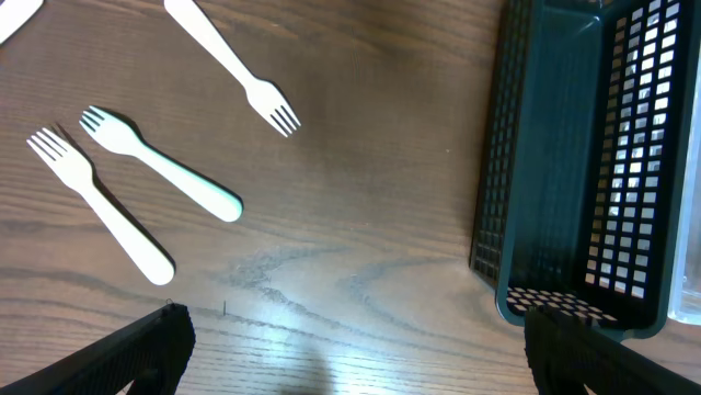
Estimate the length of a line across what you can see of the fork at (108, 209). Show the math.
Physical span ≈ 16.8 cm
Edges: (39, 131), (170, 279)
Span in pixels = √((170 − 39)² + (279 − 131)²) = 198 px
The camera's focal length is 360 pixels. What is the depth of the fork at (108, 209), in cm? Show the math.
Depth = focal length × physical span / span in pixels = 360 × 16.8 / 198 = 30.5 cm
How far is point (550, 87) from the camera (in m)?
0.336
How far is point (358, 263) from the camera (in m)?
0.323
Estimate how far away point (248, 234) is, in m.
0.316
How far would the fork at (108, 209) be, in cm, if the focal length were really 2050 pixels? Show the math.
Depth = focal length × physical span / span in pixels = 2050 × 16.8 / 198 = 173.9 cm
